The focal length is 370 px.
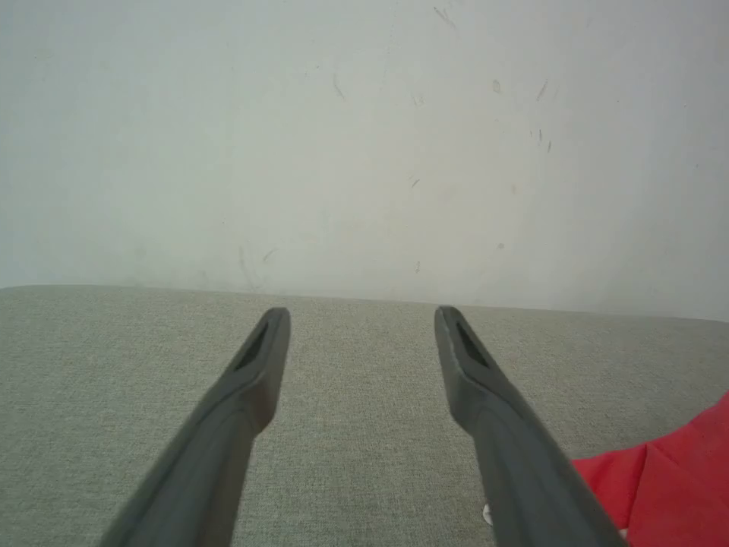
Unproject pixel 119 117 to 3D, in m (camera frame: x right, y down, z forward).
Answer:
(-0.301, -0.191, 0.451)

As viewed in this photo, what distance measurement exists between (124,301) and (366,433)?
294 mm

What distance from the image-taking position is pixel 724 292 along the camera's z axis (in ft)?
2.137

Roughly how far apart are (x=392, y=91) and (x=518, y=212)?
0.254 metres

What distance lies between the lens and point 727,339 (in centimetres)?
40.7

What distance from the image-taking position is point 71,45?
409 millimetres

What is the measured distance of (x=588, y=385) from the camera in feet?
1.024

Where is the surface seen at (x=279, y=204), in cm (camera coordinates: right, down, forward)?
(-11.8, -9.5, 51.9)

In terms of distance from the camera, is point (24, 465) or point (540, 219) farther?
point (540, 219)

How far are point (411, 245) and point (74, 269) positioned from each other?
49.6 cm

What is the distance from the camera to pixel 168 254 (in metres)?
0.544

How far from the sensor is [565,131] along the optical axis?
19.47 inches

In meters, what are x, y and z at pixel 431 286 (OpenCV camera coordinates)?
(0.107, 0.022, 0.601)

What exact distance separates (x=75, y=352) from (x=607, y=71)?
0.658 meters

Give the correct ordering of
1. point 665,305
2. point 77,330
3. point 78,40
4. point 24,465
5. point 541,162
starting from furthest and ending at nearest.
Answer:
point 665,305, point 541,162, point 78,40, point 77,330, point 24,465

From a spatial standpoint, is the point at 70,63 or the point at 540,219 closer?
the point at 70,63

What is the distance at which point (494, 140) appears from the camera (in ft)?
1.621

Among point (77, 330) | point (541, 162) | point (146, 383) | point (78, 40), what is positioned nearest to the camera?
point (146, 383)

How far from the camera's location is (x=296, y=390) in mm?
278

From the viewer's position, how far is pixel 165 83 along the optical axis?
43.6cm

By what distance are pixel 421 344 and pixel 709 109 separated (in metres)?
0.550

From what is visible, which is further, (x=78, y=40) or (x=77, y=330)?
(x=78, y=40)

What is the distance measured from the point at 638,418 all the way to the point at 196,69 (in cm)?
56.1
